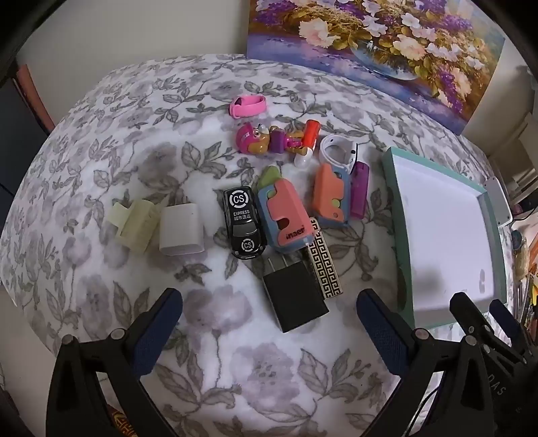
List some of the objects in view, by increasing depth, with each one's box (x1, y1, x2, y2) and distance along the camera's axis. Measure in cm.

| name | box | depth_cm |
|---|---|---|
| black power adapter | [263, 257, 329, 333] | 15.8 |
| pale yellow plastic object | [107, 200, 160, 254] | 17.3 |
| orange and blue toy | [256, 178, 315, 253] | 17.3 |
| black toy car | [223, 186, 267, 260] | 18.4 |
| orange and blue toy | [312, 163, 351, 227] | 20.1 |
| white wristband | [319, 134, 358, 174] | 22.3 |
| purple lighter | [350, 161, 369, 219] | 23.0 |
| pink wristband | [229, 95, 267, 119] | 23.8 |

